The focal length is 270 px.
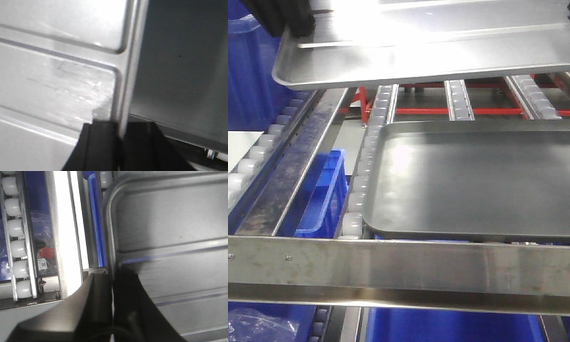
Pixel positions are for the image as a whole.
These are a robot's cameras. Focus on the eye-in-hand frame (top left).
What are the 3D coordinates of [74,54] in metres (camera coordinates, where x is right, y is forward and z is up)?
(-0.018, 0.126, 0.014)

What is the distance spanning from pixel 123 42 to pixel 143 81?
0.665 feet

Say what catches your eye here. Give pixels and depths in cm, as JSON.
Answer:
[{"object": "silver tray", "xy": [34, 27], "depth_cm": 13.0}]

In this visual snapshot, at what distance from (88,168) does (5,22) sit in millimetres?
90

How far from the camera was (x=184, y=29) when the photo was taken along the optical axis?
1.011 ft

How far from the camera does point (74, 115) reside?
0.135 m

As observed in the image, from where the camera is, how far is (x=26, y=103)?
14.4 centimetres

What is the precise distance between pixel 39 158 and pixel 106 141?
6.8 cm

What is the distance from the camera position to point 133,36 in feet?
0.375

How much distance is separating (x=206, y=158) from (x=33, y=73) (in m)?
0.233

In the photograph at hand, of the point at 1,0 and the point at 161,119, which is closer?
the point at 1,0

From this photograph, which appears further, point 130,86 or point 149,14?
point 149,14

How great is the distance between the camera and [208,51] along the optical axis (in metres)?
0.306

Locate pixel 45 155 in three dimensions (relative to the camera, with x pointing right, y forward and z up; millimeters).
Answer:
(-37, 149, -37)

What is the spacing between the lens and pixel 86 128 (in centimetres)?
10.9

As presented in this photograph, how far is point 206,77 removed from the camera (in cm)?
31.3

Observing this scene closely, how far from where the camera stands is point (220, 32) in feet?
0.984

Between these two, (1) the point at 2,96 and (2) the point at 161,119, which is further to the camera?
(2) the point at 161,119
